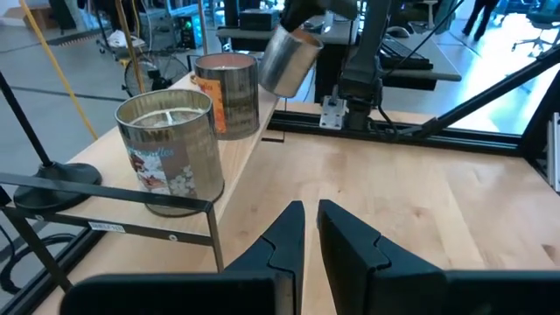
The z-distance from the camera to pixel (27,145) is 2.2 m.
distance from pixel (17,96) to pixel (127,257) is roughly 3.6 m
Comparing how far pixel (268,217) and pixel (17,96) are from the camera, the nearer is pixel (268,217).
